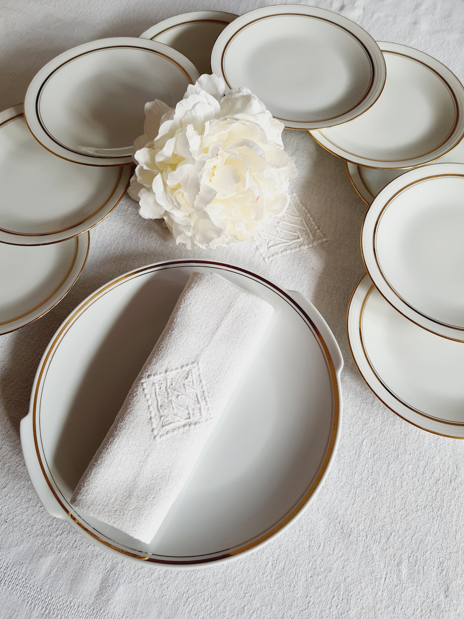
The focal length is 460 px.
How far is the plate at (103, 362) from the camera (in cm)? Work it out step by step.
Endpoints: (19, 425), (339, 425)
Actual size ≈ 28.5 cm
Apparent size = 339 − 19 = 320 px
Depth = focal length × actual size / apparent size = 460 × 28.5 / 320 = 41.0 cm
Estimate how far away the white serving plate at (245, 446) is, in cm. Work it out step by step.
Endpoints: (20, 422), (339, 420)
Actual size ≈ 28.4 cm
Apparent size = √((339 − 20)² + (422 − 420)²) = 319 px
Depth = focal length × actual size / apparent size = 460 × 28.4 / 319 = 41.0 cm
